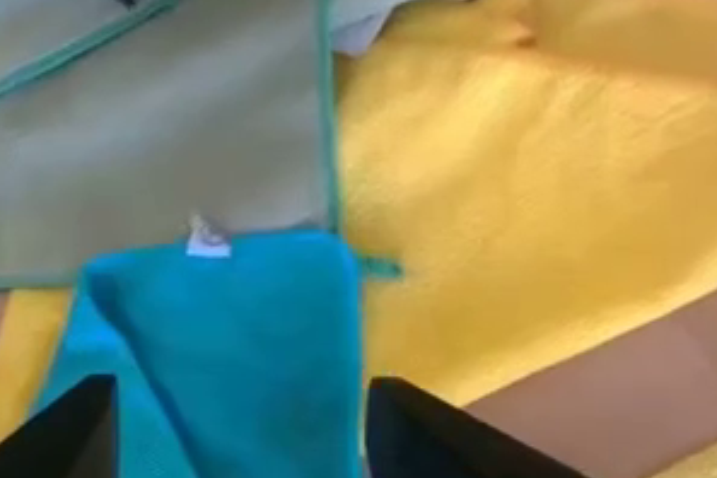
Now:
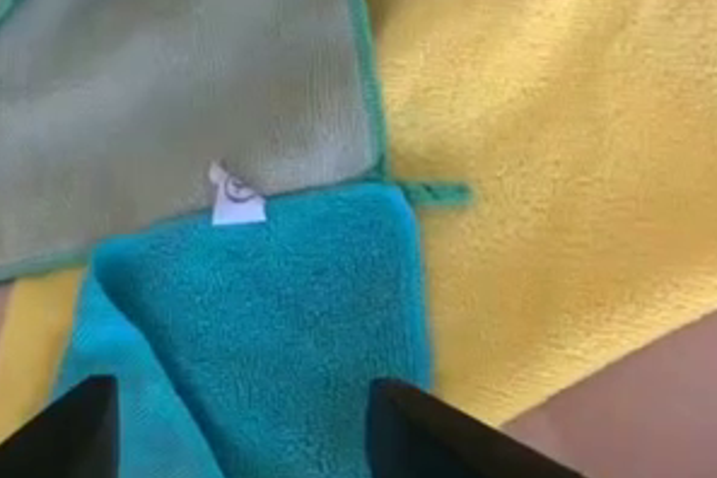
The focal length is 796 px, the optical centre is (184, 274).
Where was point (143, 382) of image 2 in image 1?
[124, 386]
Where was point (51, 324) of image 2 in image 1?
[45, 326]
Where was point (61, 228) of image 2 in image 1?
[56, 246]
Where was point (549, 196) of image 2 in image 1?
[464, 254]
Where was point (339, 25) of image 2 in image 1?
[303, 95]
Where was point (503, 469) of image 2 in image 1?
on the gripper
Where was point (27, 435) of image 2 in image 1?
on the gripper
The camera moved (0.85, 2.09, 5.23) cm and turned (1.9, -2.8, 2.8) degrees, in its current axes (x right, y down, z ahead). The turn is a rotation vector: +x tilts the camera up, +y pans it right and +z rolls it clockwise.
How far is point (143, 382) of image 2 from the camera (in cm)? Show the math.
In image 1: (124, 386)
Lens distortion: small
Without the rotation = (124, 386) rotated by (-1.9, 2.8, -2.8) degrees = (169, 415)
Shift in y = 415 - 382 = 33 px
Pixels from centre = 415 - 274 = 141 px
Depth = (focal length · move down - pixels from centre · move ahead) / shift = (796 · 2.09 - 141 · 5.23) / 33 = (1663.64 - 737.43) / 33 = 926.21 / 33 = 28.1 cm
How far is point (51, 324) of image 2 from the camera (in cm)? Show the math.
In image 1: (45, 326)
Lens distortion: small
Without the rotation = (45, 326) rotated by (-1.9, 2.8, -2.8) degrees = (88, 358)
Shift in x = 88 - 51 = 37 px
Pixels from centre = 88 - 184 = -96 px
Depth = (focal length · move right - pixels from centre · move ahead) / shift = (796 · 0.85 - (-96) · 5.23) / 37 = (676.6 - (-502.08)) / 37 = 1178.68 / 37 = 31.9 cm
